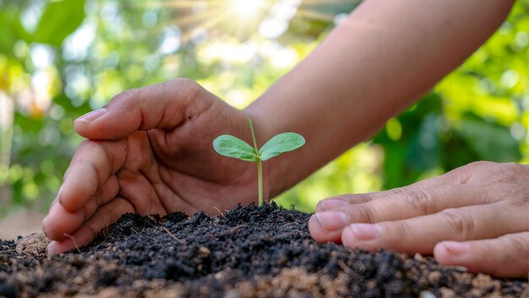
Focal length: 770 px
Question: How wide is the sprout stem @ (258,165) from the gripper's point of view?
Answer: Approx. 0.3 cm

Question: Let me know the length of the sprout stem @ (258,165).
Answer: Approx. 4.7 cm

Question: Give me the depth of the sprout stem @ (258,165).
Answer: Approx. 42.6 cm

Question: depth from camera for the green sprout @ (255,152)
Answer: Approx. 42.4 cm

